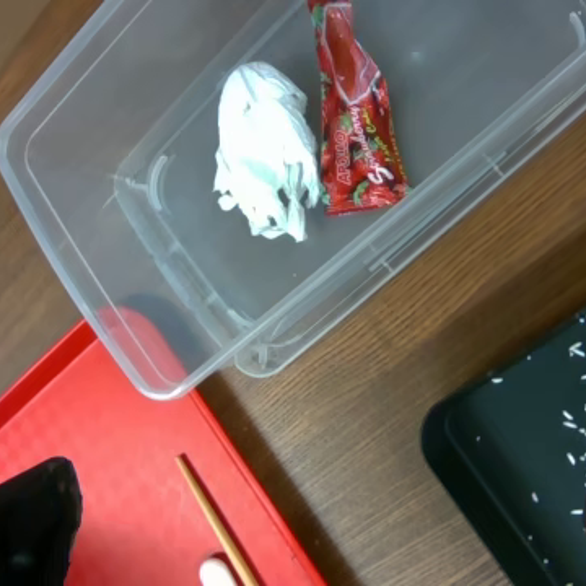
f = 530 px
the white tissue at x=266, y=145 horizontal offset from tool tip ... 4.2 centimeters left.
L/R of the red wrapper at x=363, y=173 w.r.t. gripper ... Right.
remaining stroke from the fingertips to the black tray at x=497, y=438 ... 17.1 centimeters.
